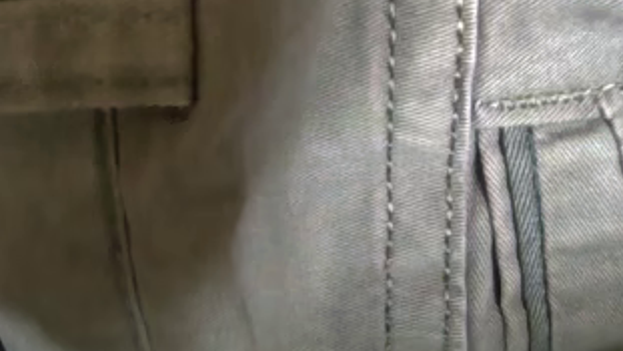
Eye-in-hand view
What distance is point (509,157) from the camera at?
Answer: About 3.3 inches.
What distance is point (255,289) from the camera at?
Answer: About 3.5 inches.
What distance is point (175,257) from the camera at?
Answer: About 3.5 inches.
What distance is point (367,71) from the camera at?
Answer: About 3.1 inches.
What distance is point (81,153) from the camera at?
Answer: About 3.4 inches.
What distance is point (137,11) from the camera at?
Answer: About 3.1 inches.
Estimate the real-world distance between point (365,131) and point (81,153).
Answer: About 1.5 inches.
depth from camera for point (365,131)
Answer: About 3.2 inches.
